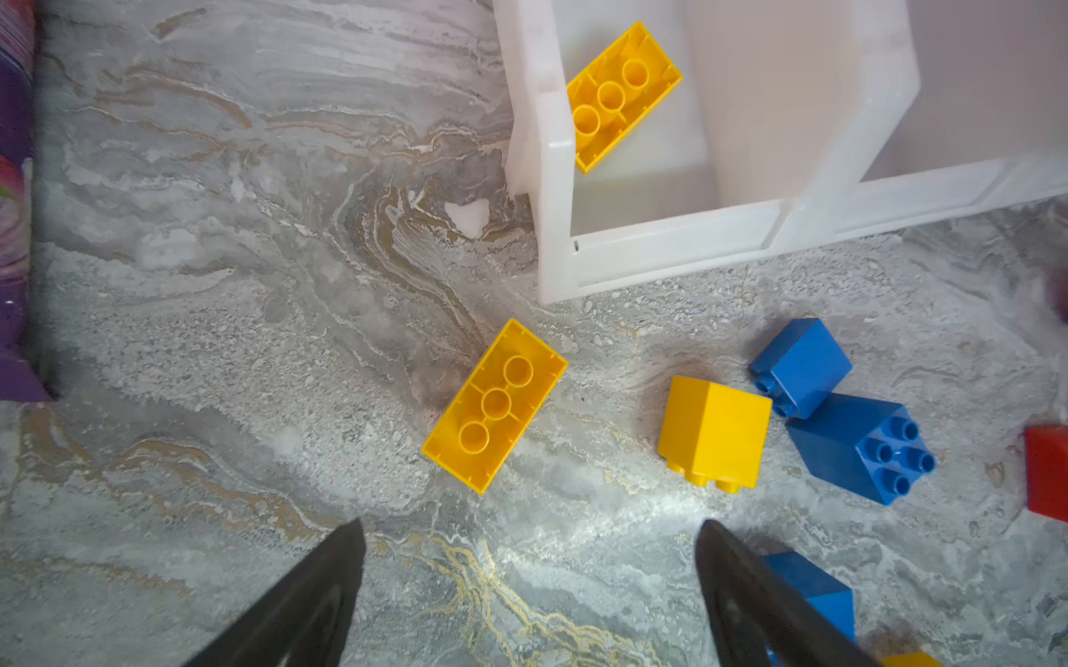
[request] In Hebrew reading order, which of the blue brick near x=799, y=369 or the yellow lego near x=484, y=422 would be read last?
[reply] The yellow lego
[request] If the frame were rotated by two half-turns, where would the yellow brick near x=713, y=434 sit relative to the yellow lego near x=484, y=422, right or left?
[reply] Right
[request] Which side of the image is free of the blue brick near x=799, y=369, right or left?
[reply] Left
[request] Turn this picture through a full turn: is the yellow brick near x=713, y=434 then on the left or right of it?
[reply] Right
